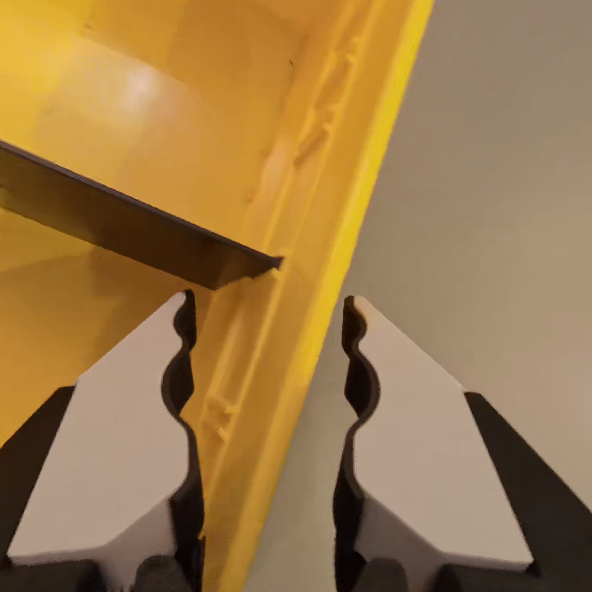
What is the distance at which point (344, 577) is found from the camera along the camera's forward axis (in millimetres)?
189

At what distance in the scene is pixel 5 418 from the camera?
154mm

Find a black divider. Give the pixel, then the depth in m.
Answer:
[21,180], 0.127 m

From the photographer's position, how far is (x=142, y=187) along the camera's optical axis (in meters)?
0.18

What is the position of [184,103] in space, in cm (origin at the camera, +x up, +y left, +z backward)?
(8.1, 5.0, -19.4)

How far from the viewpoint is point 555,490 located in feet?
0.23

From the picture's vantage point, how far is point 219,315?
166 mm

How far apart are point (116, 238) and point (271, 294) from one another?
6.6cm

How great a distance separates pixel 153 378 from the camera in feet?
0.30

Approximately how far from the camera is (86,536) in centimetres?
5.8

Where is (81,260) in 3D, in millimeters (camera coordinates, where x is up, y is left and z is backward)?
(13, 86, -169)

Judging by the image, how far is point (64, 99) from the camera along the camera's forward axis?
0.18m

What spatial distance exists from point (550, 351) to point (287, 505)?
17.1 centimetres
